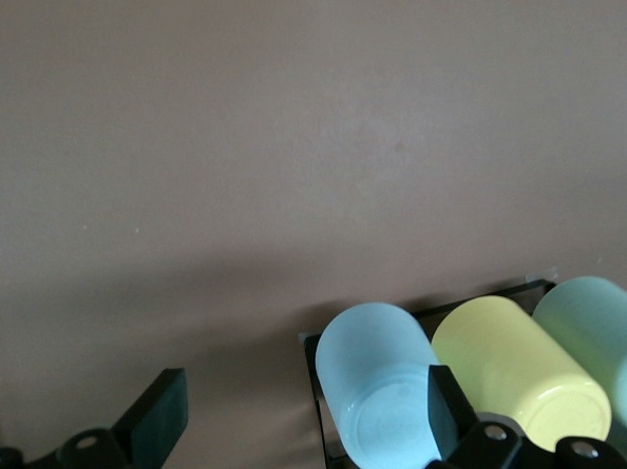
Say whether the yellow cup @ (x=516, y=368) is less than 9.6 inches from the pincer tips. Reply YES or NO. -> YES
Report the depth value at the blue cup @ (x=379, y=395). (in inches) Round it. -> Maybe 8 inches.
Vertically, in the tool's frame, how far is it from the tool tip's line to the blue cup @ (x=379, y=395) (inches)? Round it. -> Shift 1 inch down to line up.
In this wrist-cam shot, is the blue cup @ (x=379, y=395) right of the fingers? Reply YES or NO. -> YES
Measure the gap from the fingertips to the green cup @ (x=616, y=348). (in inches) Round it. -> The gap is 7 inches.
